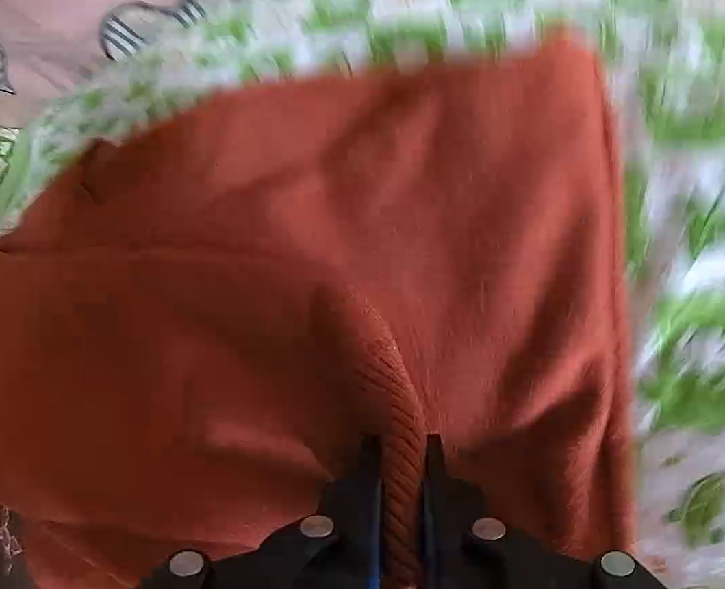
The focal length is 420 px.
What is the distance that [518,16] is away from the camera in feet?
0.516

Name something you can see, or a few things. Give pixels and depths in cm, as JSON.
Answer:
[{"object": "garment", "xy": [280, 244], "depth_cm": 13.9}]

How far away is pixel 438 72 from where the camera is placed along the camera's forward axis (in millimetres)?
143

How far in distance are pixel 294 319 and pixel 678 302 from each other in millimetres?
121

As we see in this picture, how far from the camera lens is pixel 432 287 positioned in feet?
0.396

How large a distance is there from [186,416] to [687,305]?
0.166 metres

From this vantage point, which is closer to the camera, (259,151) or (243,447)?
(243,447)

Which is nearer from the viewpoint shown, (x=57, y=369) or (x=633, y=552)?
(x=633, y=552)

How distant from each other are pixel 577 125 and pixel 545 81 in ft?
0.073

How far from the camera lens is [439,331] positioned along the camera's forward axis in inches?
4.56

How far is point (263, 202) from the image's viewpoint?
0.148 meters

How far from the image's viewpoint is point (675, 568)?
77 mm

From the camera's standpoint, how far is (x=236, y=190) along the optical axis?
0.511 feet

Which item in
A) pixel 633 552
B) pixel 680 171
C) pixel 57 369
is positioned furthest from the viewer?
pixel 57 369

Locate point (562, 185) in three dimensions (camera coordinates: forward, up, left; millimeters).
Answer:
(116, 35, -60)

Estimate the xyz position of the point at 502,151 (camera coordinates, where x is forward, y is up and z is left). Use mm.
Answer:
(124, 47, -44)

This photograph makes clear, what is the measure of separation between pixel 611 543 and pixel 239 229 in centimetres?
15.7

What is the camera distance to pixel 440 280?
12.0 cm
